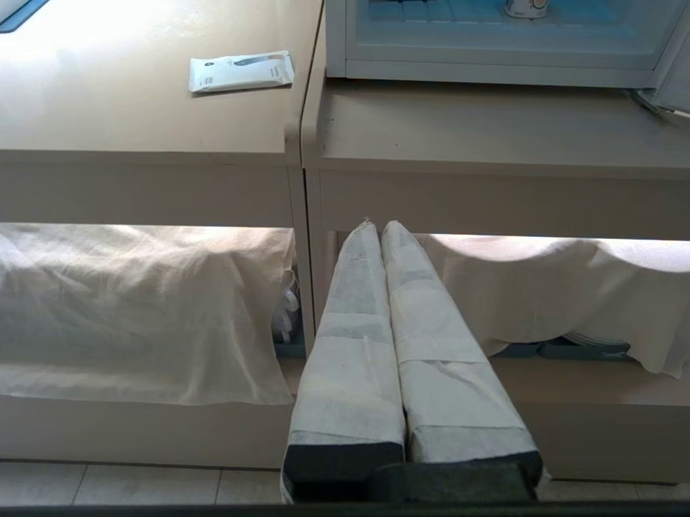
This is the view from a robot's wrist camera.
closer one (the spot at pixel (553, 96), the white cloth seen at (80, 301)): spot at pixel (553, 96)
